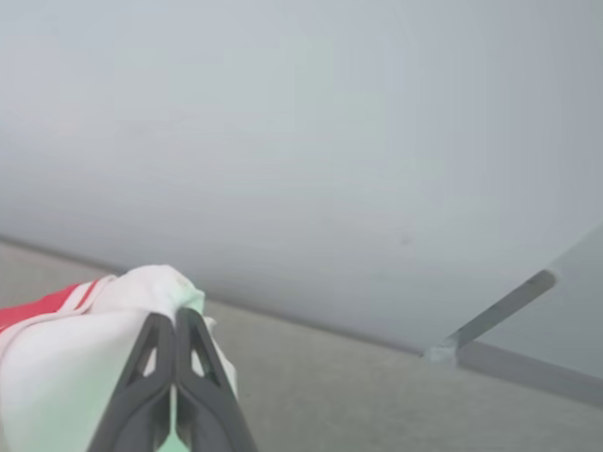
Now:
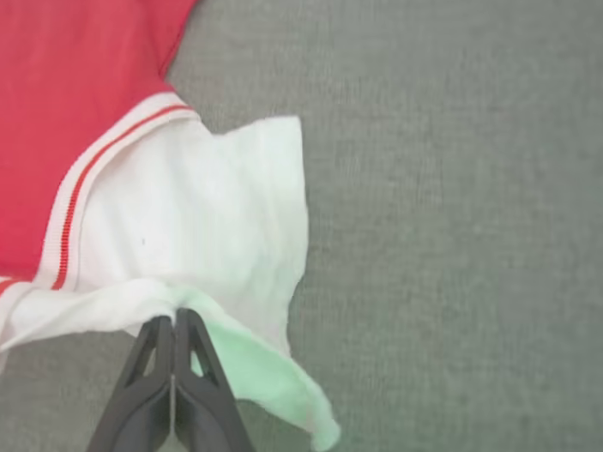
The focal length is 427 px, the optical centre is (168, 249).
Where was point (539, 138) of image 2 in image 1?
out of view
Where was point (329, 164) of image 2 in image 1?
out of view
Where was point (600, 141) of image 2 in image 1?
out of view
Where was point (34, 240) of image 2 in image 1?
out of view
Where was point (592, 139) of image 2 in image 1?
out of view
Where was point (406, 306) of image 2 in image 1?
out of view
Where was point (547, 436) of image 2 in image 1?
out of view
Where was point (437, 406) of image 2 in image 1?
out of view
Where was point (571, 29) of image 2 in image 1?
out of view
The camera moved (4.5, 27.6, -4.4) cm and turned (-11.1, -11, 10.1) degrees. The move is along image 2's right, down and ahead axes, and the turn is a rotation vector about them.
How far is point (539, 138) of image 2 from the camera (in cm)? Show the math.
Same point in image 1: out of view, so can't triangulate
Estimated depth ≈ 17.2 cm
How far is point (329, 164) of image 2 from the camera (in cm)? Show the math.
Same point in image 1: out of view, so can't triangulate
Estimated depth ≈ 18.2 cm
